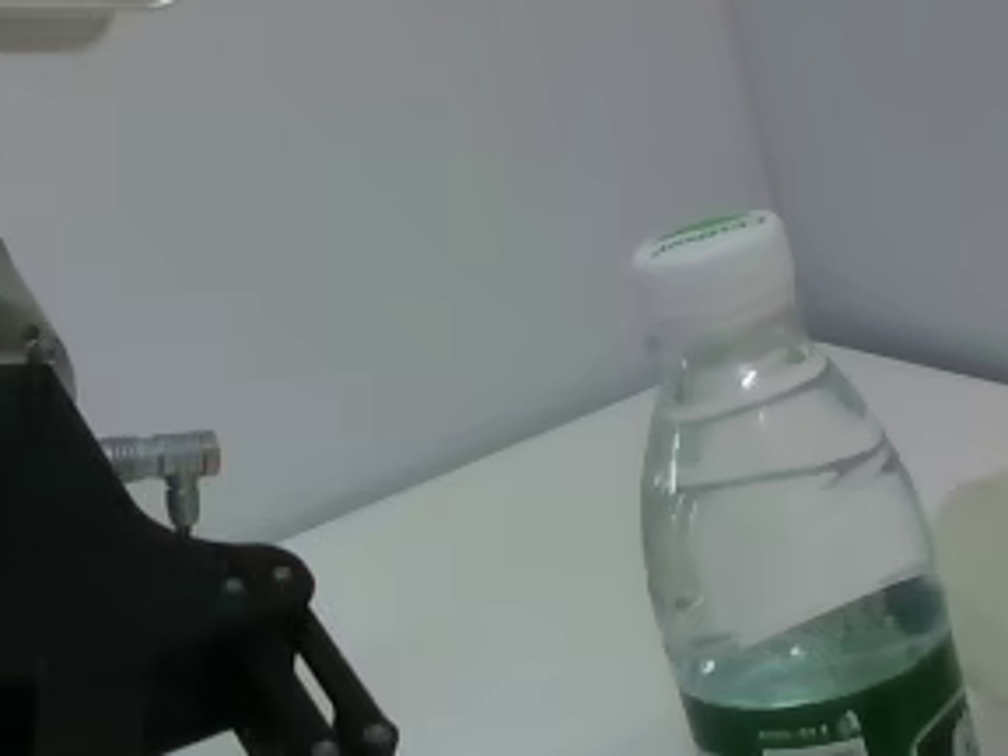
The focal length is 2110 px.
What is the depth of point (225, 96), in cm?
87.9
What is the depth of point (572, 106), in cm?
93.1
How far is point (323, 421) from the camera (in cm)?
93.0
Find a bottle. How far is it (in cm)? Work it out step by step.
Position in the image: (782, 526)
Edges: (667, 650), (940, 587)
Size in pixels = √((940 − 667)² + (650 − 587)²) = 280 px
Physical size ≈ 5.8 cm
Distance = focal length × physical size ÷ size in pixels = 2110 × 5.8 ÷ 280 = 43.7 cm
